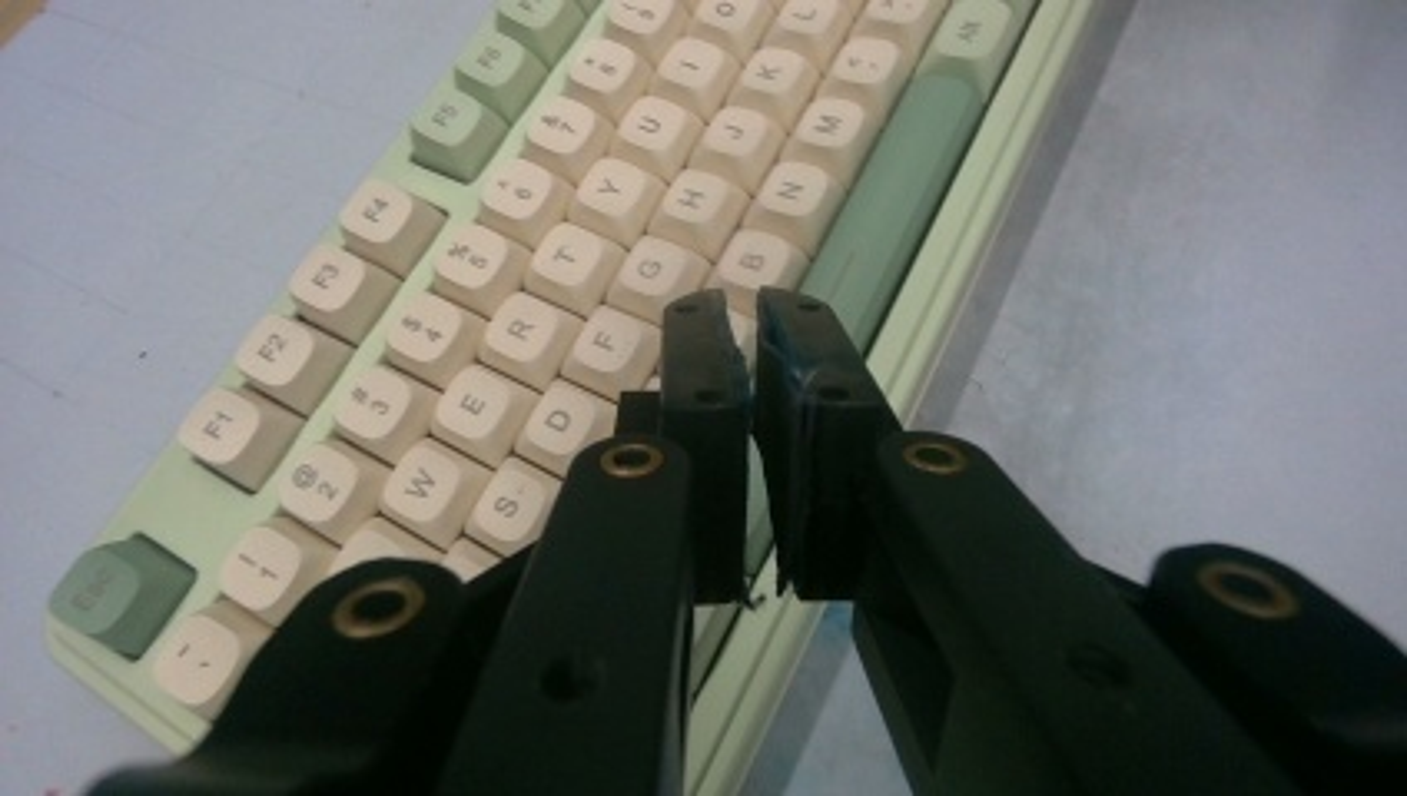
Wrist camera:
Question: Could you tell me the width of the Ctrl key seen at [121, 592] in m?
Answer: approx. 0.019 metres

Question: I want to know how far the Ctrl key seen at [121, 592] is from the camera. (in m)
Answer: approx. 0.139 metres

